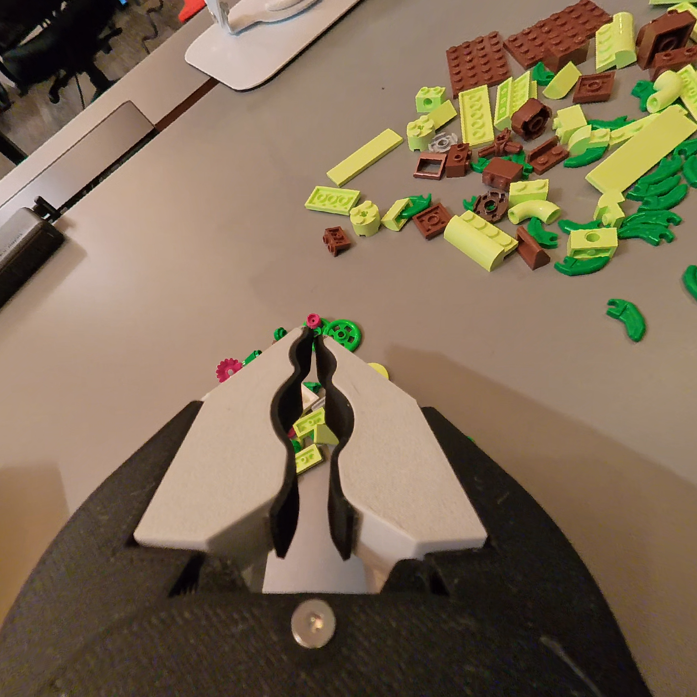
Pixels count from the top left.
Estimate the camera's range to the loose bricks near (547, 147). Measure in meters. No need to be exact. 0.20
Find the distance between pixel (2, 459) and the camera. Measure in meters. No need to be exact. 0.22
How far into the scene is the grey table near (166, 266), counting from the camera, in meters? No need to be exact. 0.26
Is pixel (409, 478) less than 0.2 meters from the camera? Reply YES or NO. YES
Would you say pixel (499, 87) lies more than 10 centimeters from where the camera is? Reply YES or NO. YES
